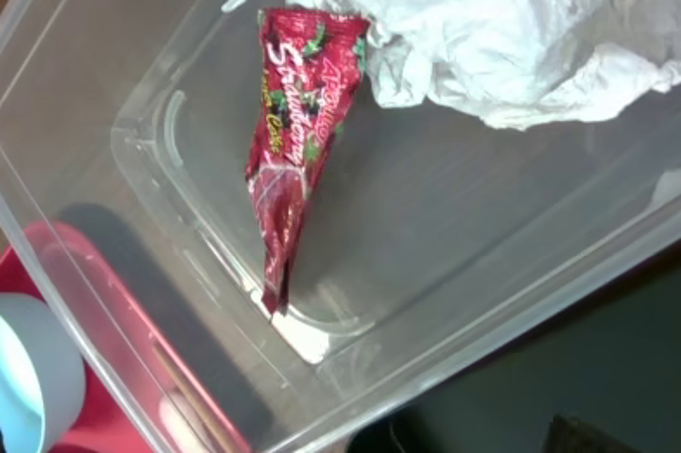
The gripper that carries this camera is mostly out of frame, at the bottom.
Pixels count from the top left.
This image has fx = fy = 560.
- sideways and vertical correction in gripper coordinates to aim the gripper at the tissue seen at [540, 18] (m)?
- 0.07 m right; 0.06 m up
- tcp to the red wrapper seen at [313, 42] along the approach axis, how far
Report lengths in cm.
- 17 cm
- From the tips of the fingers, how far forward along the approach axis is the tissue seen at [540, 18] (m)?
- 0.09 m
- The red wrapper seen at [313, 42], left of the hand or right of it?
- Right
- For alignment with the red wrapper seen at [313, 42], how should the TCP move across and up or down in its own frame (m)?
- 0.02 m right; 0.05 m up
